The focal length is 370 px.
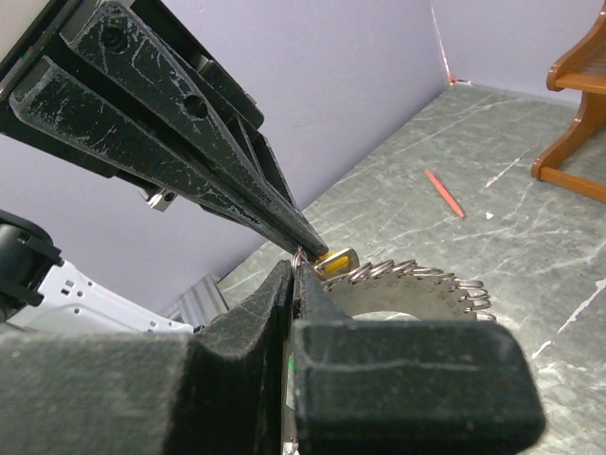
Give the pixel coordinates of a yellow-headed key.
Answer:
(336, 258)

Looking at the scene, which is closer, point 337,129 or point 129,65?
point 129,65

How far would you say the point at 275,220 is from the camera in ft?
0.520

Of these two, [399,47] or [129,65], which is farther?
[399,47]

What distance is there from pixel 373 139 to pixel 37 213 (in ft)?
2.242

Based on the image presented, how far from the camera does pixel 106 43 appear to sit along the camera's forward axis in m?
0.109

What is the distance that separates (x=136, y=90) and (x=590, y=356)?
1.671 feet

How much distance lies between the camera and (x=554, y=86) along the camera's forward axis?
1.618ft

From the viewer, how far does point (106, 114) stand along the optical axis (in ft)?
0.397

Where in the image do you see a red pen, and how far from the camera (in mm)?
(445, 194), 653 mm

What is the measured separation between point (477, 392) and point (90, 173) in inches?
28.27

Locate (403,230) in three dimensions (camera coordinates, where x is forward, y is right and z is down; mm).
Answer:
(652, 164, 10)

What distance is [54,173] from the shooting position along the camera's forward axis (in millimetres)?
602

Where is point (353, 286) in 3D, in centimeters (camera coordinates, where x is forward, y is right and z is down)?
(16.9, 2.0, 2.8)

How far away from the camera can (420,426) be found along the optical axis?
0.029m

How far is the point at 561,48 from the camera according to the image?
0.625 metres

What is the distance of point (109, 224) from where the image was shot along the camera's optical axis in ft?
2.220

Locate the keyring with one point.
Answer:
(417, 294)

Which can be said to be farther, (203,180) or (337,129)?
(337,129)

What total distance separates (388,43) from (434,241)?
0.447 m
